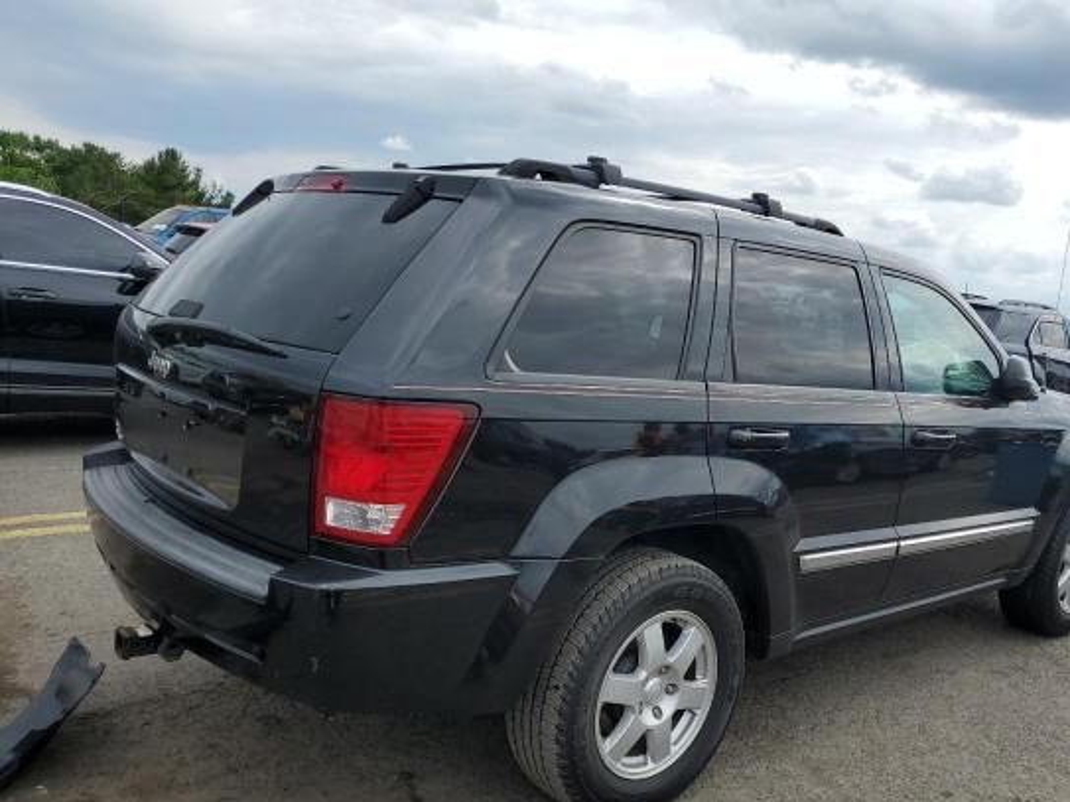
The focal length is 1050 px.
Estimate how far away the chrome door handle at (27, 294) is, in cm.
682.0
